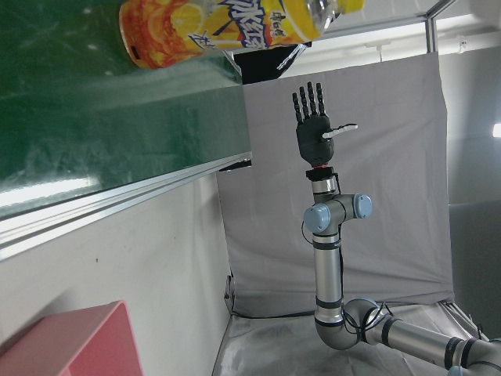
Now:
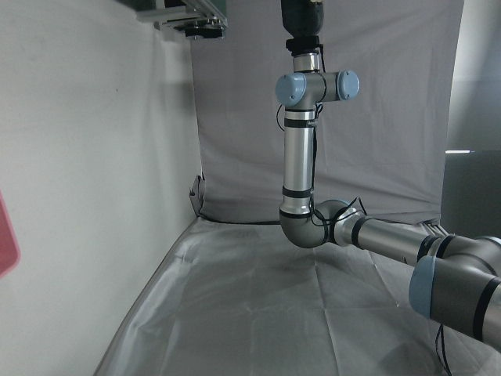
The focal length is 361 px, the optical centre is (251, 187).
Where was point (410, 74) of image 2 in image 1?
[409, 174]
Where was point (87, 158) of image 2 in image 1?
[162, 309]
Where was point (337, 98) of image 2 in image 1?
[355, 217]
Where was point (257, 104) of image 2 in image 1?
[277, 207]
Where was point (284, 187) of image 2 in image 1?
[317, 298]
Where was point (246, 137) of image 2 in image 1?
[270, 236]
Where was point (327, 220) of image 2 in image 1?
[359, 327]
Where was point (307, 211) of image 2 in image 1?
[340, 319]
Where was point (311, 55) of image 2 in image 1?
[327, 180]
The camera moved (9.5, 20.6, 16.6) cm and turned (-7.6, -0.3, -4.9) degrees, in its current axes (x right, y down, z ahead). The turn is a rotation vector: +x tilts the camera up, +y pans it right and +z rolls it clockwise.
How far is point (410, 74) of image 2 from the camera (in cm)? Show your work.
Match in image 1: (409, 174)
Lens distortion: small
Corrected for the turn = (409, 174) rotated by (7.6, 0.3, 4.9) degrees = (416, 139)
Disparity in y = 139 - 74 = 65 px
Pixels from centre = 139 - 187 = -48 px
Depth = (focal length * move down - pixels from centre * move ahead) / disparity = (361 * 20.6 - (-48) * 16.6) / 65 = (7436.6 - (-796.8)) / 65 = 8233.4 / 65 = 126.7 cm
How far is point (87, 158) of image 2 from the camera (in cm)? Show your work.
Match in image 1: (162, 309)
Lens distortion: small
Corrected for the turn = (162, 309) rotated by (7.6, 0.3, 4.9) degrees = (159, 250)
Disparity in y = 250 - 158 = 92 px
Pixels from centre = 250 - 187 = 63 px
Depth = (focal length * move down - pixels from centre * move ahead) / disparity = (361 * 20.6 - 63 * 16.6) / 92 = (7436.6 - 1045.8) / 92 = 6390.8 / 92 = 69.5 cm
